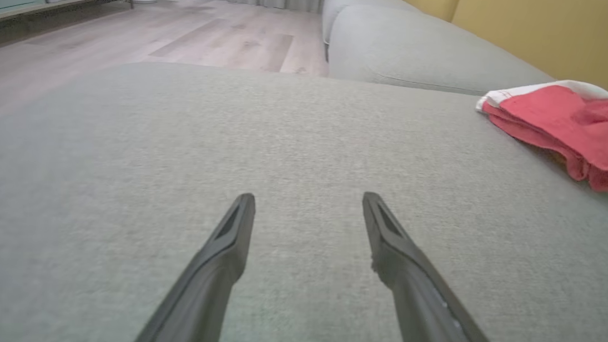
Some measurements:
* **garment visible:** yes
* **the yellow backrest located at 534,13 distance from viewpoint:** 0.864 m
